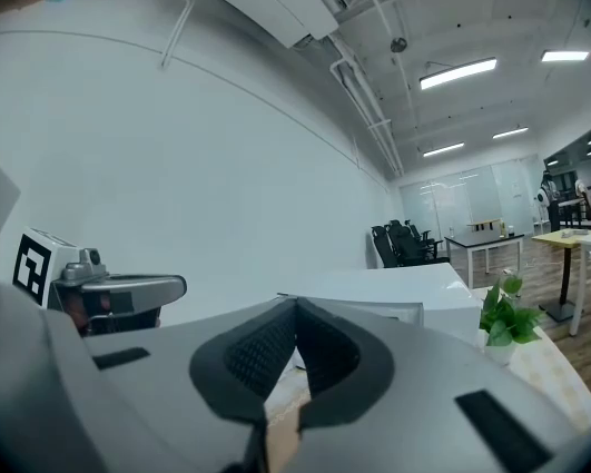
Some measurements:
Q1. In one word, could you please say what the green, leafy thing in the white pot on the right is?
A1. Plant

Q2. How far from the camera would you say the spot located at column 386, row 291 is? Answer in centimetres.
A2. About 34 cm

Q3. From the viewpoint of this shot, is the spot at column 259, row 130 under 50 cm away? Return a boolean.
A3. False

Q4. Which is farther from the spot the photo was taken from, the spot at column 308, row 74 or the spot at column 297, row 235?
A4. The spot at column 308, row 74

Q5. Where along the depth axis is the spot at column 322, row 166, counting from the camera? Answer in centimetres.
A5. About 150 cm

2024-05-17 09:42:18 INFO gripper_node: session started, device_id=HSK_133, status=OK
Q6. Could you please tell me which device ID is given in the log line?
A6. HSK_133

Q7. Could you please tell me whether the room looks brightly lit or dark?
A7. The room looks fairly bright, lit by white ceiling lights.

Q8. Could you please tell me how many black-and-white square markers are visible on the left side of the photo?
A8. There is one black-and-white square marker visible on the left.

